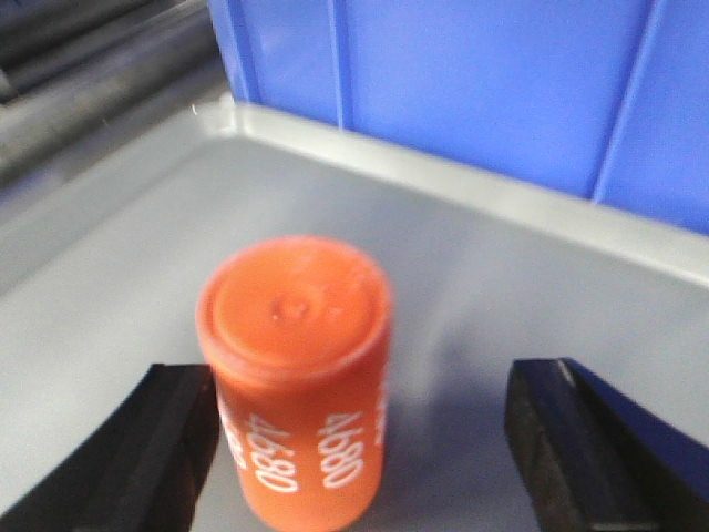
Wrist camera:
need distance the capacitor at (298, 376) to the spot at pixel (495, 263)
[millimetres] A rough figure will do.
Approximately 150 mm
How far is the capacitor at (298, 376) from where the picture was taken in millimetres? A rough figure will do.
Approximately 111 mm
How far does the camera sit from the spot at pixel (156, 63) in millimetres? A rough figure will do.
Approximately 374 mm
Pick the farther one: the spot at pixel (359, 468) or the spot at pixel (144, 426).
The spot at pixel (359, 468)
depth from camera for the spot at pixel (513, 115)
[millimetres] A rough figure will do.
Approximately 242 mm
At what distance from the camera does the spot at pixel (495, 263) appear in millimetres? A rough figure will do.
Approximately 240 mm
